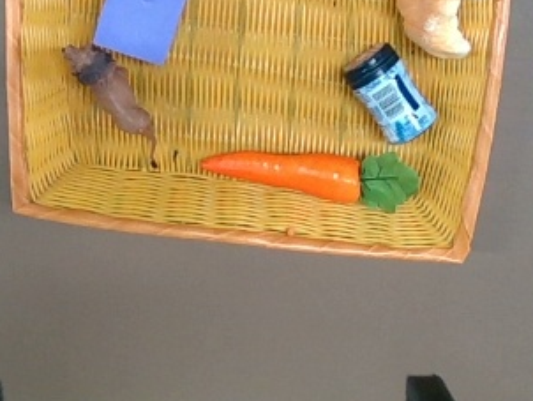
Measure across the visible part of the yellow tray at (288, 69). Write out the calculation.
Physical span: about 39.5 cm
Endpoints: (8, 40), (498, 92)
Span in the image = sqrt((498 - 8)^2 + (92 - 40)^2) = 493 px
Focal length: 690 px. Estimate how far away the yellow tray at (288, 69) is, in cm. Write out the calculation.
Depth = focal length * physical span / span in the image = 690 * 39.5 / 493 = 55.3 cm
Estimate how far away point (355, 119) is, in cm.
61.6
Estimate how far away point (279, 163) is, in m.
0.61
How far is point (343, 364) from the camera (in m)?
0.68
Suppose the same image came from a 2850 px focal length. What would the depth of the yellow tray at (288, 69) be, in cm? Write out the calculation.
Depth = focal length * physical span / span in the image = 2850 * 39.5 / 493 = 228.3 cm
